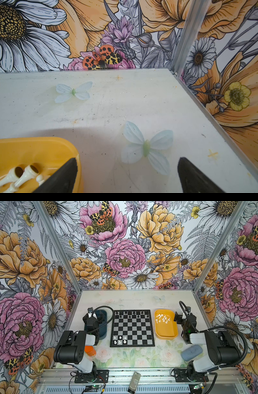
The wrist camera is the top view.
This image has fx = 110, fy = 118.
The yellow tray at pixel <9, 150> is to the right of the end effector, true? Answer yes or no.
No
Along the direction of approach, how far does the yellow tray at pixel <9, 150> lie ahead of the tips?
About 4.0 centimetres
